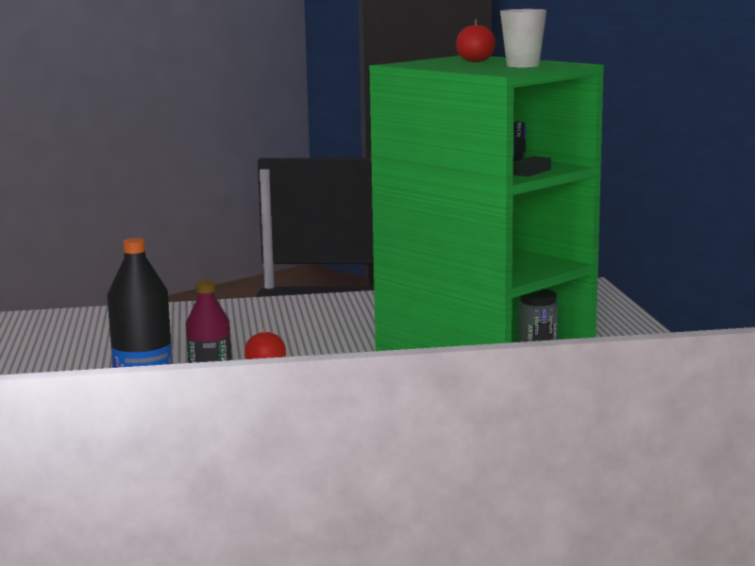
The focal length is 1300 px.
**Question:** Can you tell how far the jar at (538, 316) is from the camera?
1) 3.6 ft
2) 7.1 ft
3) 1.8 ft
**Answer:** 2) 7.1 ft

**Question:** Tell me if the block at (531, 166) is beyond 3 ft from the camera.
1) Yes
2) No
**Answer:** 1) Yes

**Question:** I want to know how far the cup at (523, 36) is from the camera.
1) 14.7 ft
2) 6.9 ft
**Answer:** 2) 6.9 ft

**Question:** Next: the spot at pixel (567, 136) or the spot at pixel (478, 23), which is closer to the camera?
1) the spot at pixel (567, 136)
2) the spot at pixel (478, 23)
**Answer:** 1) the spot at pixel (567, 136)

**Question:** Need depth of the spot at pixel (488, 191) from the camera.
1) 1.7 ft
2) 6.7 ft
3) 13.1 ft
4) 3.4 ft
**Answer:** 2) 6.7 ft

